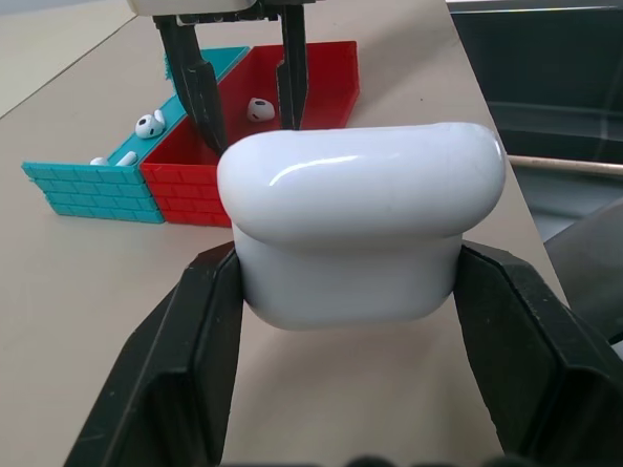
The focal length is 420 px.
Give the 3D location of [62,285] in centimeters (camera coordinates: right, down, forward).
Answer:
(-10.8, 2.3, 17.7)

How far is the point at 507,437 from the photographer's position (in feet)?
0.237

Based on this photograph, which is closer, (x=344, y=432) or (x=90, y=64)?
(x=344, y=432)

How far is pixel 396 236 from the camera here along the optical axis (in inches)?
3.00

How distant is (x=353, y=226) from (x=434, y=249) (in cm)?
2.2

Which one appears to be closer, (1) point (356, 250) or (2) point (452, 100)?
(1) point (356, 250)

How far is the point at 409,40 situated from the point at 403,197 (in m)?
0.311

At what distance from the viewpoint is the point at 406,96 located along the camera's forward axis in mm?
263

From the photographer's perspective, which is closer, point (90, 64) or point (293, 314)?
point (293, 314)

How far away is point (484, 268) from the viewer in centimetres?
8.3

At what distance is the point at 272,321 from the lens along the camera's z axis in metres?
0.099

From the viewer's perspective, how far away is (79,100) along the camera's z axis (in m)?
0.343

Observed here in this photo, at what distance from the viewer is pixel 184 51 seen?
0.603 ft

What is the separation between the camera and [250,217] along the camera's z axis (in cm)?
7.4

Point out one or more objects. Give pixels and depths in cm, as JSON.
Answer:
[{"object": "white case", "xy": [359, 220], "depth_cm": 7.3}]

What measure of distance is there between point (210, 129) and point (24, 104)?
260 mm

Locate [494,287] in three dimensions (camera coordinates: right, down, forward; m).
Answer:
(0.035, 0.010, 0.078)

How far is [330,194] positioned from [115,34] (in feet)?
1.729
